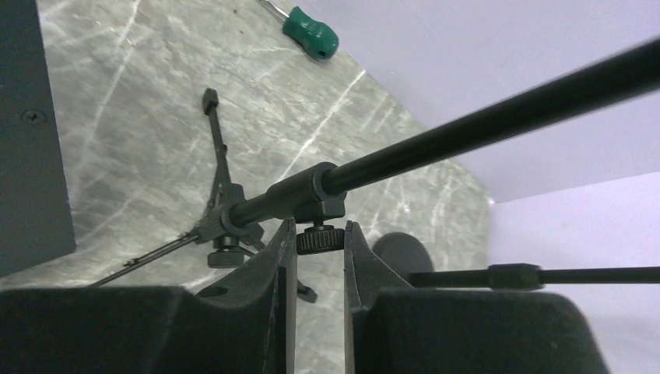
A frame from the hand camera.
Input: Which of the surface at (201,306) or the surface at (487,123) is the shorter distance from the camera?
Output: The surface at (201,306)
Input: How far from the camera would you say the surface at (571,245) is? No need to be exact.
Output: 492 millimetres
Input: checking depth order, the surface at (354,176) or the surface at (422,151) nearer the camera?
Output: The surface at (422,151)
